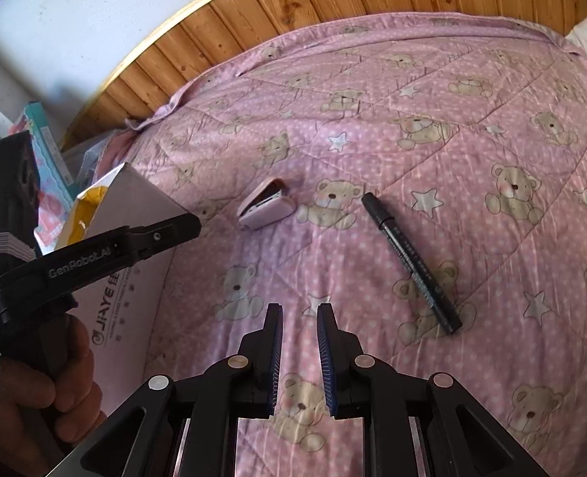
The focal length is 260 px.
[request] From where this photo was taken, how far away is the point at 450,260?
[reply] 17.2 centimeters
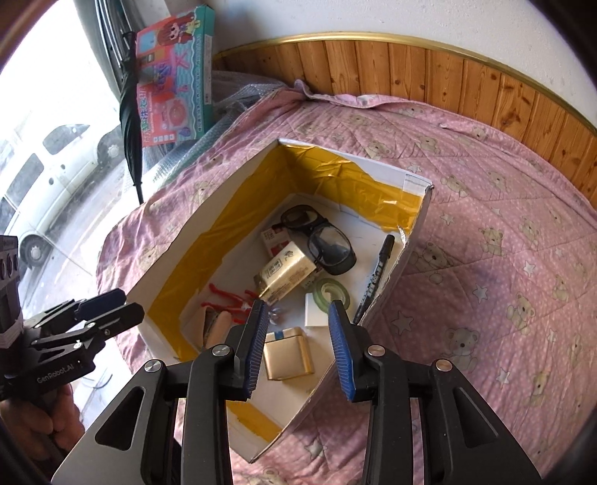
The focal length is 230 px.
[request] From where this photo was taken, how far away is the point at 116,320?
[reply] 12.9 centimeters
